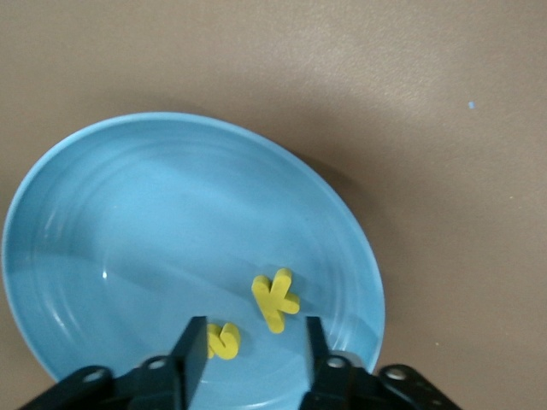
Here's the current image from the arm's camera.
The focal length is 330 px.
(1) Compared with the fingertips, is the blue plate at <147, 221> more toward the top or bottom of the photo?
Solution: top
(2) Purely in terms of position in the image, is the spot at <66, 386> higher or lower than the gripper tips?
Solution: lower
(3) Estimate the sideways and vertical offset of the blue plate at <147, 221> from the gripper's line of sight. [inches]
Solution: left 2.3 inches, up 2.1 inches
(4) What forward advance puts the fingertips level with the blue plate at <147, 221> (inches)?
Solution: around 0.6 inches
